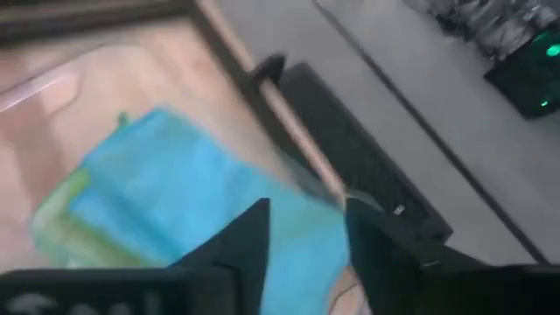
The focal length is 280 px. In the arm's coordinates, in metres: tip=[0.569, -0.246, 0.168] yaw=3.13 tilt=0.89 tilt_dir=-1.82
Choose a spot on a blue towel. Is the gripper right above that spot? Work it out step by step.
Blue towel: at (171, 188)
Where the gripper would land: (238, 266)
Offset right in the picture ~ -0.060 m
Offset up in the picture ~ 0.037 m
Picture right, in the arm's axes = (cos(yaw), sin(yaw)) = (cos(3.13), sin(3.13)) = (-1.000, 0.012)
Picture up, in the arm's axes = (-sin(yaw), cos(yaw)) = (-0.012, -1.000)
Move = offset right * picture right + offset up * picture up = -0.060 * (-1.000, 0.012) + 0.037 * (-0.012, -1.000) = (0.060, -0.038) m
New position = tip + move = (0.569, -0.246) + (0.060, -0.038) = (0.629, -0.284) m
Length of the move = sqrt(0.060**2 + (-0.038)**2) = 0.071 m
Lined up (within 0.02 m)? 0.071 >= 0.02, so no
